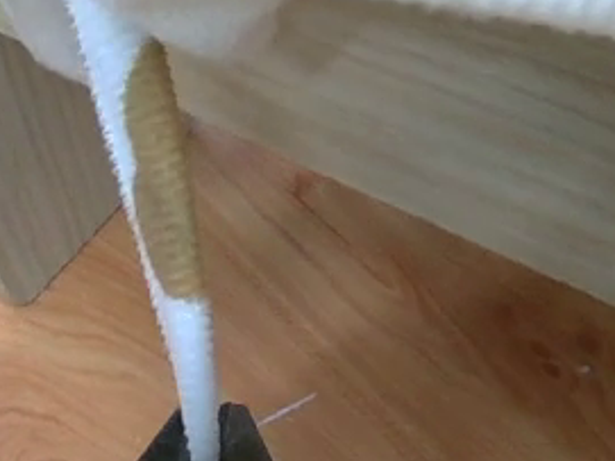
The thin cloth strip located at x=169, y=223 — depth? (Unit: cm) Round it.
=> 10 centimeters
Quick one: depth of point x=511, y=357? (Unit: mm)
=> 195 millimeters
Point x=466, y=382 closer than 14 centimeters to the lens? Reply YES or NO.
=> NO
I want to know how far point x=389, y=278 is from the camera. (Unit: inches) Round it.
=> 8 inches
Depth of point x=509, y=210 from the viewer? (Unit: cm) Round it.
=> 10 centimeters
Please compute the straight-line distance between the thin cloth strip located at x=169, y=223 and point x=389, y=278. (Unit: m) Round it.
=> 0.12 meters
